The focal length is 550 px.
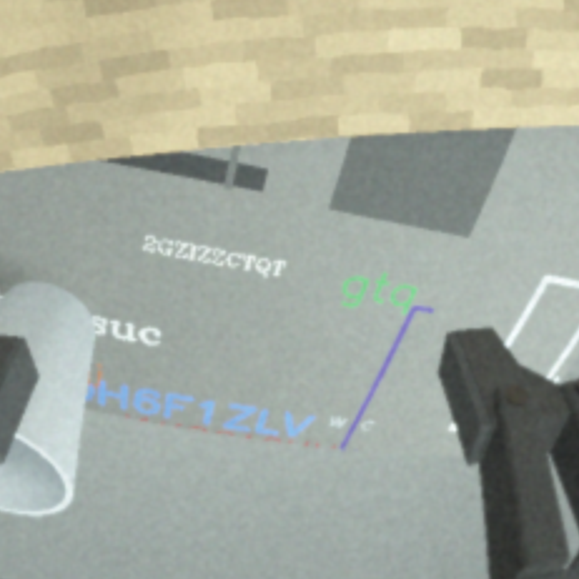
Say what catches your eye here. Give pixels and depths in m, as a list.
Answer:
- cup (53, 402): 0.233 m

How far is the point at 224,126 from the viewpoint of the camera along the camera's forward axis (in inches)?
9.17

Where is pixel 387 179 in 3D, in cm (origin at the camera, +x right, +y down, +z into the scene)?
(4.7, -5.2, 25.4)

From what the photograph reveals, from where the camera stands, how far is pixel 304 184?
0.834 ft

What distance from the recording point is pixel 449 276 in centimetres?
29.2

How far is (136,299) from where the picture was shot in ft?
0.969

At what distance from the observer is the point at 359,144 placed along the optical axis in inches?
9.53

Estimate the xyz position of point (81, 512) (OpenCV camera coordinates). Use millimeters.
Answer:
(-801, 898, 1943)

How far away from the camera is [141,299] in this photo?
0.969 feet

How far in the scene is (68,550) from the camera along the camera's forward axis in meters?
2.192

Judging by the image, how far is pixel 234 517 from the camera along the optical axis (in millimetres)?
1931
